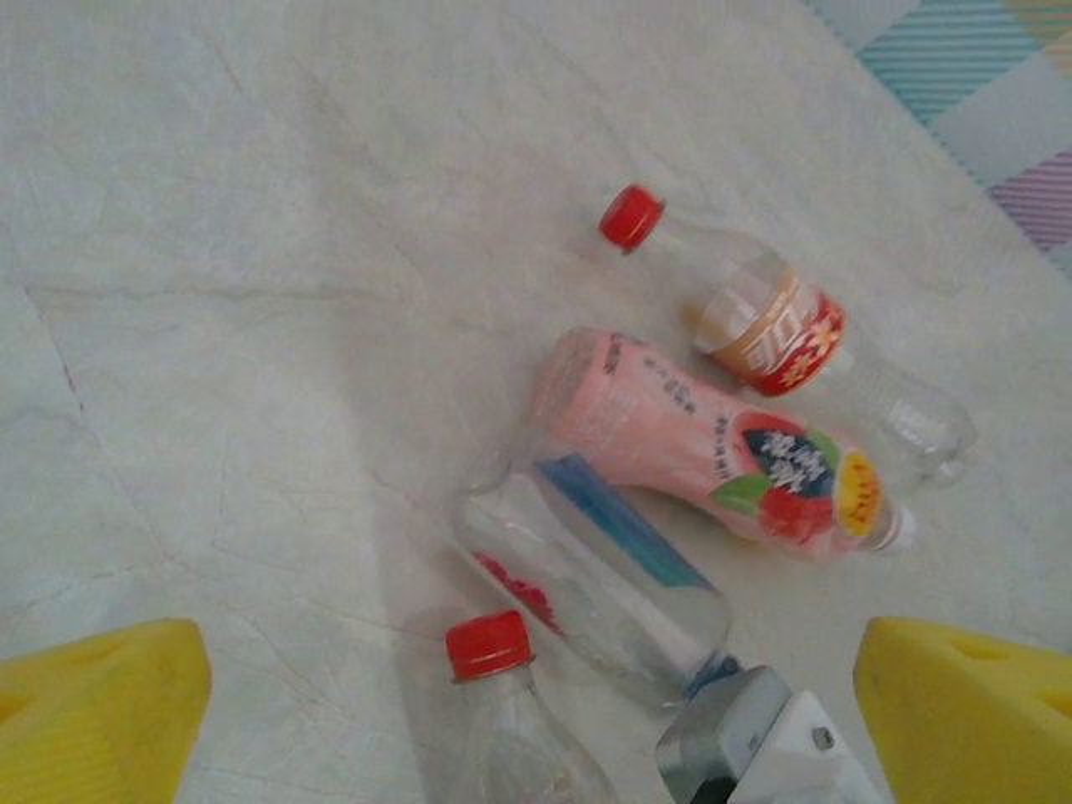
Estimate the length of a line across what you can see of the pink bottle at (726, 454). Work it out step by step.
Physical size ≈ 5.2 cm
Endpoints: (701, 508), (750, 403)
Size in the image = √((750 − 701)² + (508 − 403)²) = 116 px
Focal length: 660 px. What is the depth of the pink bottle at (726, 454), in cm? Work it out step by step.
Depth = focal length × physical size / size in the image = 660 × 5.2 / 116 = 29.6 cm
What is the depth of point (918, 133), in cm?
53.2
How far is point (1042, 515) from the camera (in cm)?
47.9
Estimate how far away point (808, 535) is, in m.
0.300
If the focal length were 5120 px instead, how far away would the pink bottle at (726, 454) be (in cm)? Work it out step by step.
Depth = focal length × physical size / size in the image = 5120 × 5.2 / 116 = 229.5 cm
